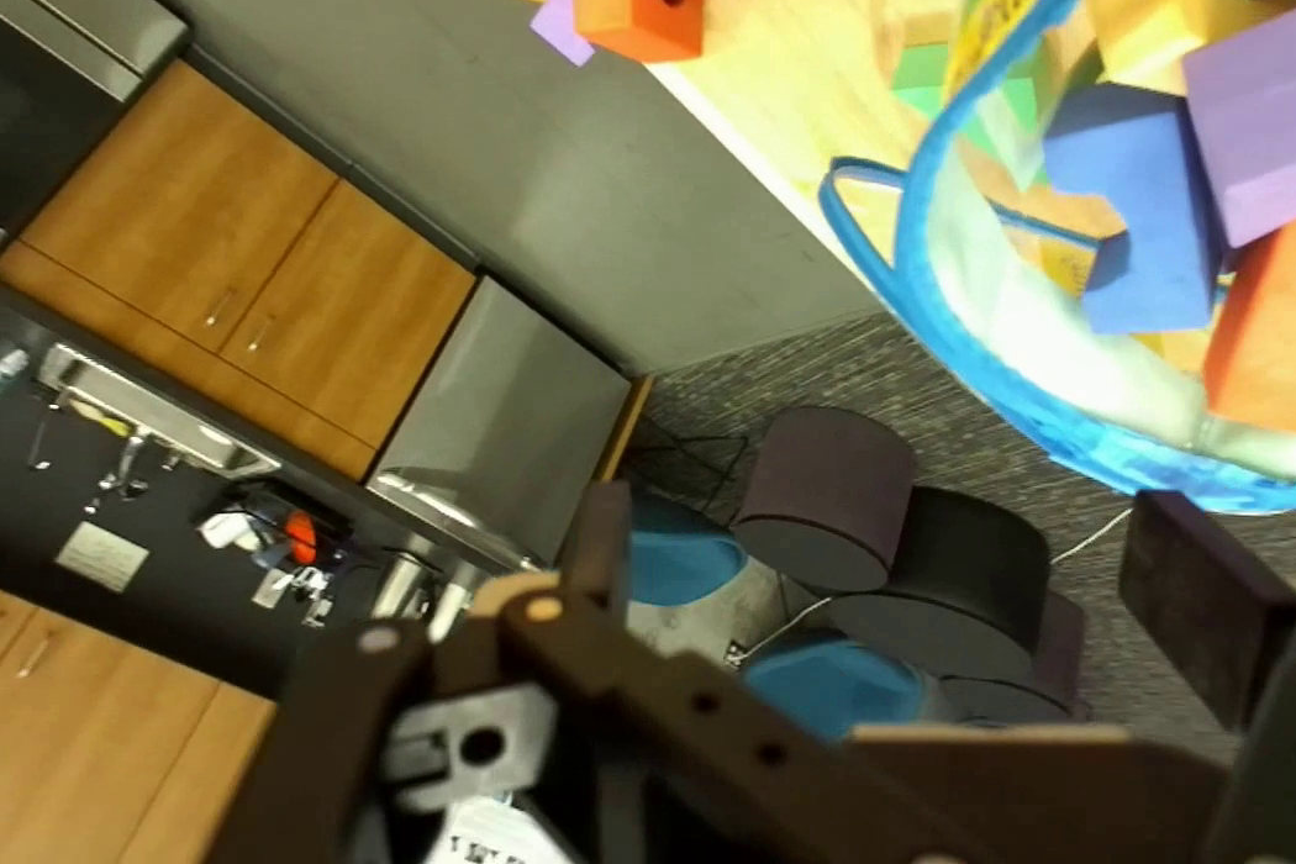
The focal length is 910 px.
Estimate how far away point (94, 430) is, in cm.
256.1
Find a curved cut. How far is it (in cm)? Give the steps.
Location: (1155, 230)
Edges: (1102, 86), (1169, 331)
Size in pixels = √((1169 - 1102)² + (331 - 86)²) = 254 px
True size ≈ 8.3 cm
Depth = focal length × true size / size in pixels = 910 × 8.3 / 254 = 29.7 cm
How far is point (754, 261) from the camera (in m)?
2.090
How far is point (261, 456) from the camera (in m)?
2.242
